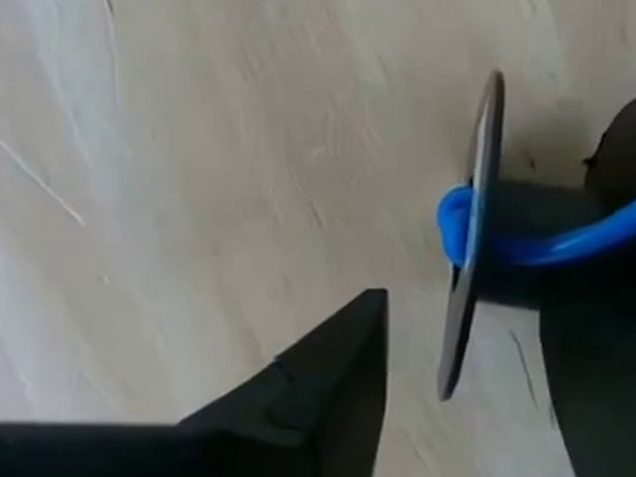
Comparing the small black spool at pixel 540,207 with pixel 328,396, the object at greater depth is the small black spool at pixel 540,207.
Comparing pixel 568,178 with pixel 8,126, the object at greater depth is pixel 8,126.
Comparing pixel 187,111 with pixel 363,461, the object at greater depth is pixel 187,111.
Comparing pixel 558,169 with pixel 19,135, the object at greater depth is pixel 19,135.
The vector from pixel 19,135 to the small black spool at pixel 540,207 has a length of 0.14 metres.
